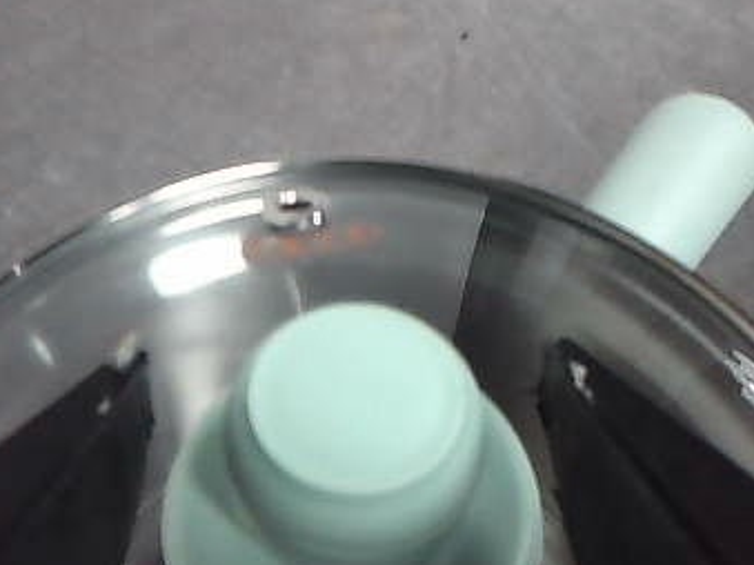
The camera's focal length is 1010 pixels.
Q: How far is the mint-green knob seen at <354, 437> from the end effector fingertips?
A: Around 1.0 centimetres to the mint-green knob seen at <354, 437>.
